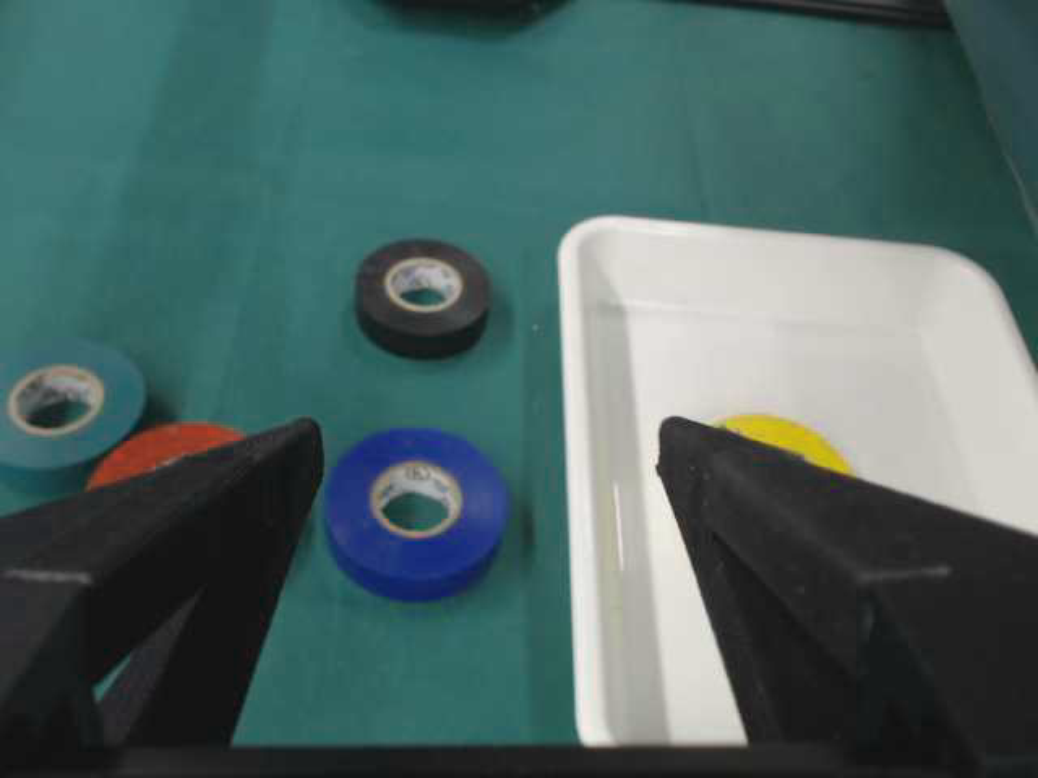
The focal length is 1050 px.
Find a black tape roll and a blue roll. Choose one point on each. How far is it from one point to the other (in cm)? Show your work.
Black tape roll: at (445, 324), depth ≈ 48.5 cm
Blue roll: at (398, 563), depth ≈ 40.1 cm
Offset across the image ≈ 9.8 cm
Depth offset = 48.5 - 40.1 = 8.4 cm
Distance = √(offset across the image² + depth offset²) = √(9.8² + 8.4²) = 12.9 cm
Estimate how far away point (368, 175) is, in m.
0.578
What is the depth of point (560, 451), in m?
0.469
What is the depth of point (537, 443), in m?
0.471
